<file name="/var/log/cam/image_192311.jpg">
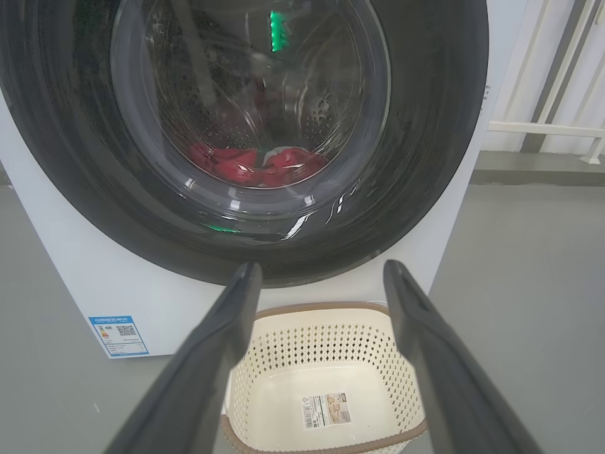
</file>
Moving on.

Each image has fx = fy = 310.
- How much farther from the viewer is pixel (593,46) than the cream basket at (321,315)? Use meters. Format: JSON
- {"value_m": 0.560}
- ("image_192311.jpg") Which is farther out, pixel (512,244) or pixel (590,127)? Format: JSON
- {"value": "pixel (590,127)"}
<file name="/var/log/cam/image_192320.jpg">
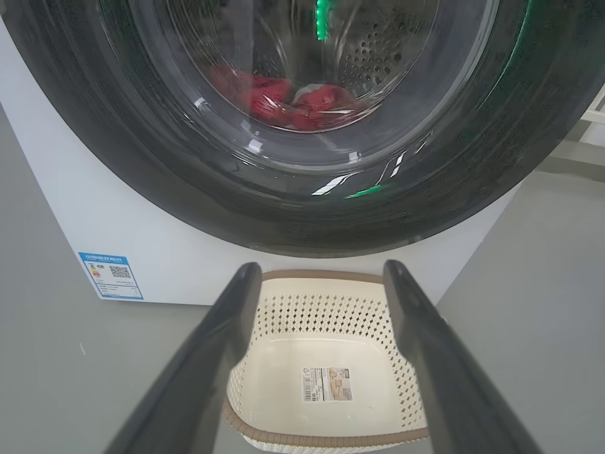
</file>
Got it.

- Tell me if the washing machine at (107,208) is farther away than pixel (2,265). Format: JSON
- {"value": false}
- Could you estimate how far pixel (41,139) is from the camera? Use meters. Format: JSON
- {"value_m": 0.330}
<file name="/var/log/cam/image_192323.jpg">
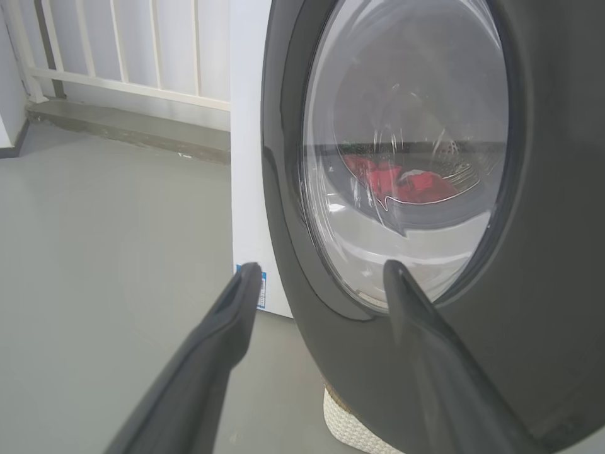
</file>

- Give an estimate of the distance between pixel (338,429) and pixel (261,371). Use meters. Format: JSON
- {"value_m": 0.164}
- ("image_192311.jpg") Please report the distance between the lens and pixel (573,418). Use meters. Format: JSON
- {"value_m": 0.495}
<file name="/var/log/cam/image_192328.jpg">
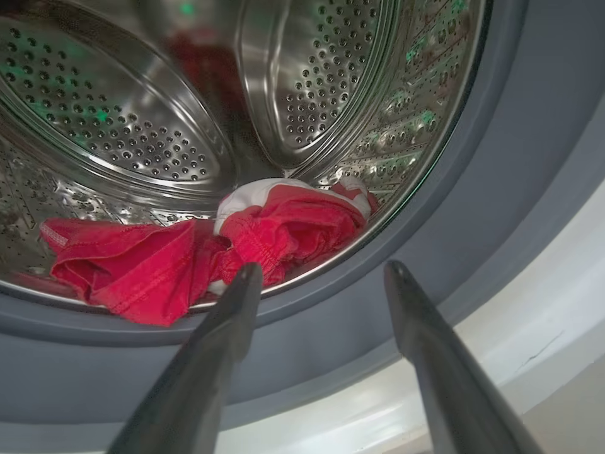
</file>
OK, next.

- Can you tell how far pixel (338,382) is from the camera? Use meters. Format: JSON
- {"value_m": 0.153}
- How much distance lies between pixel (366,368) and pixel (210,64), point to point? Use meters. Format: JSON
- {"value_m": 0.377}
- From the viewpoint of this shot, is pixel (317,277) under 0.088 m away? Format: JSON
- {"value": false}
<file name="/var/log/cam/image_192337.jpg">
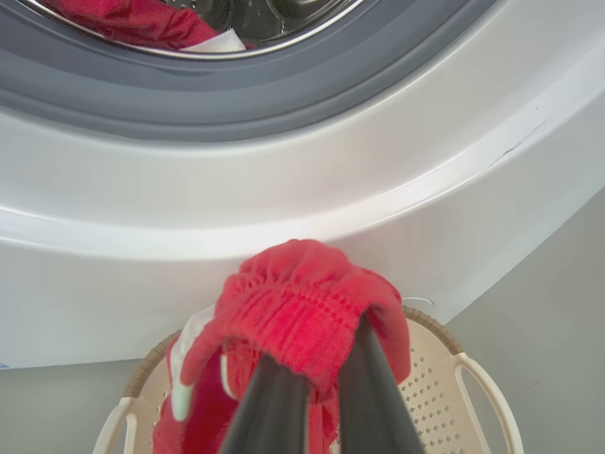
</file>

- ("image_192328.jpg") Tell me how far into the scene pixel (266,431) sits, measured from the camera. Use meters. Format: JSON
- {"value_m": 0.195}
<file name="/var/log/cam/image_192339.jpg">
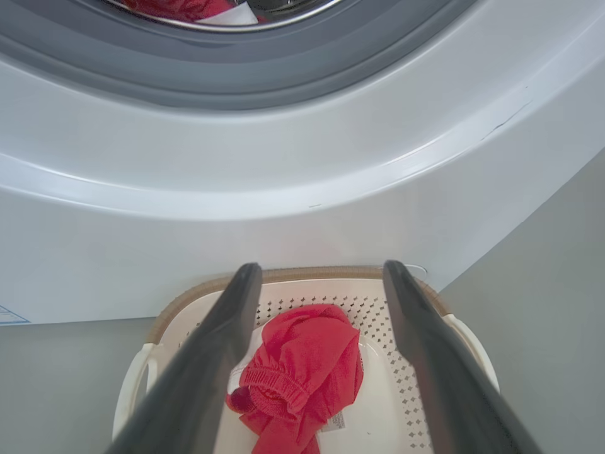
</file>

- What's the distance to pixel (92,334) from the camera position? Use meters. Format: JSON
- {"value_m": 0.354}
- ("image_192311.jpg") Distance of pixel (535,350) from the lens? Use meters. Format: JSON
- {"value_m": 0.615}
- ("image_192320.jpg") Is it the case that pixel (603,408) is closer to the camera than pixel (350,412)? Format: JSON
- {"value": false}
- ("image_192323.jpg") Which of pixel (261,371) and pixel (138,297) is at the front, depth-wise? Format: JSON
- {"value": "pixel (261,371)"}
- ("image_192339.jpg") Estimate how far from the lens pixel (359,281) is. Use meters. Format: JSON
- {"value_m": 0.324}
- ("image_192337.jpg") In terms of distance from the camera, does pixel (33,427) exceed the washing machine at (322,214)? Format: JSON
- {"value": true}
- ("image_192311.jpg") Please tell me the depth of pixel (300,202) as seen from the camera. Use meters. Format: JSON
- {"value_m": 0.431}
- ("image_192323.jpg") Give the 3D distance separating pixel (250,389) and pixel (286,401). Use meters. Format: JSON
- {"value_m": 0.065}
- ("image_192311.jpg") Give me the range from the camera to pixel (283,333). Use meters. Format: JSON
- {"value_m": 0.516}
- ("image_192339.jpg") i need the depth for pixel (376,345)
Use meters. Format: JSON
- {"value_m": 0.393}
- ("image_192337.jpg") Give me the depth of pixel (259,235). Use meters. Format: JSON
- {"value_m": 0.233}
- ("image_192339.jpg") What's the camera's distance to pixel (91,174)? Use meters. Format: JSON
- {"value_m": 0.232}
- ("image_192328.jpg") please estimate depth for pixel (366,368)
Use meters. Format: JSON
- {"value_m": 0.155}
